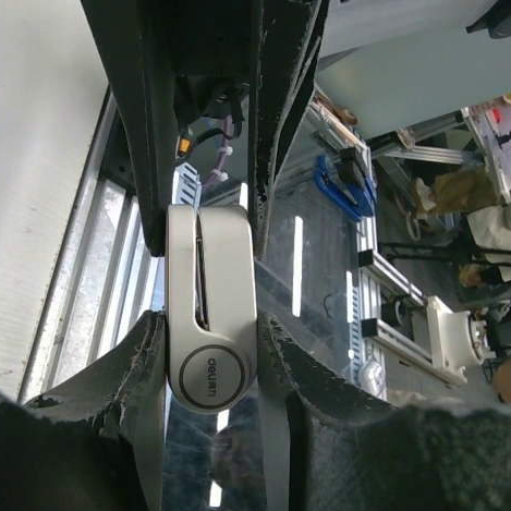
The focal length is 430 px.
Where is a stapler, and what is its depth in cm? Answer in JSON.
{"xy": [210, 327], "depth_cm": 13.0}
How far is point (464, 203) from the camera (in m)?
2.929
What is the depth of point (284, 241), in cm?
57.5
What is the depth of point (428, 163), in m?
3.127
